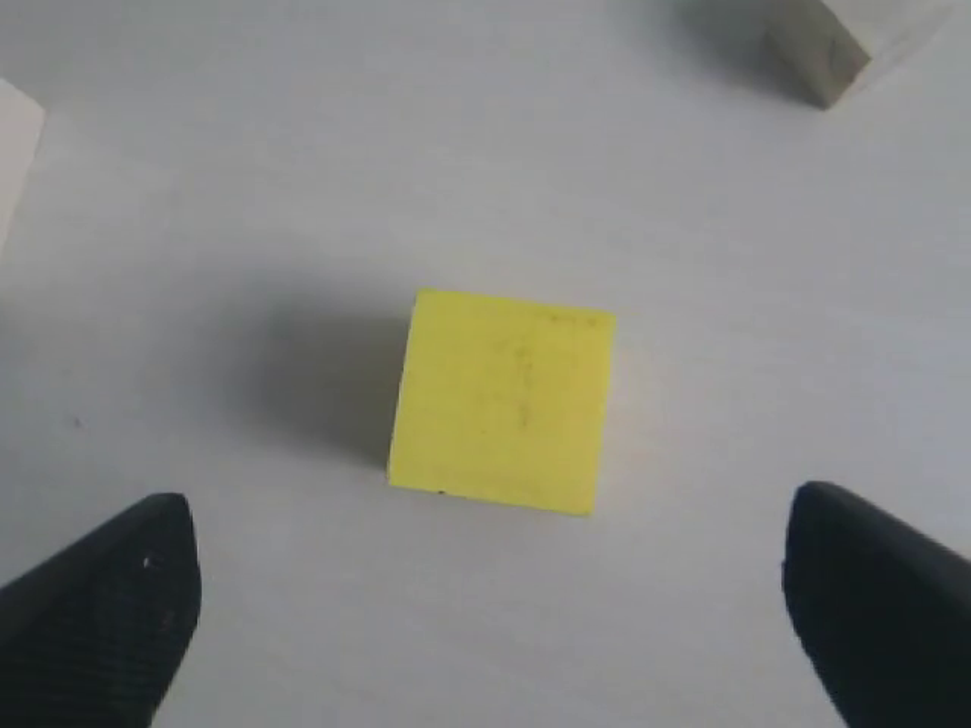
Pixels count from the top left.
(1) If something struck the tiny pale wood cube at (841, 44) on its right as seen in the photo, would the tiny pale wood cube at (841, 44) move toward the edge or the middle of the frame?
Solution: The middle
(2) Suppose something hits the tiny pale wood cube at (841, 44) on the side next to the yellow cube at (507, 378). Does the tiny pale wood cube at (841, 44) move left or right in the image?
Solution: Right
